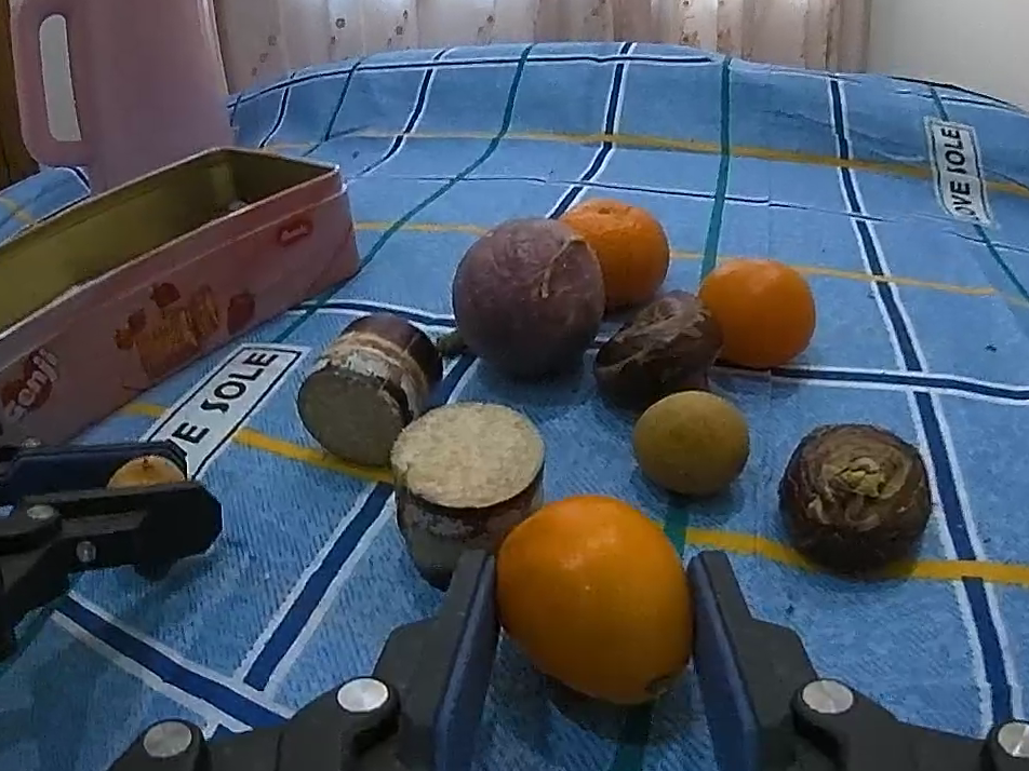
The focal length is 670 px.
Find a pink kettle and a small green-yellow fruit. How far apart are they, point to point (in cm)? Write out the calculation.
Pink kettle: pixel (120, 70), depth ≈ 37.8 cm
Small green-yellow fruit: pixel (691, 442), depth ≈ 15.9 cm
Difference across the image ≈ 47.4 cm
Depth difference = 37.8 − 15.9 = 21.9 cm
Distance = √(difference across the image² + depth difference²) = √(47.4² + 21.9²) = 52.2 cm
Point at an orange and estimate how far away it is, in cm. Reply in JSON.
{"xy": [595, 597], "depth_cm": 10.3}
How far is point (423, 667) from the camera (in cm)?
8.4
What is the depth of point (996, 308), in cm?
24.0
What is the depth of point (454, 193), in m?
0.353
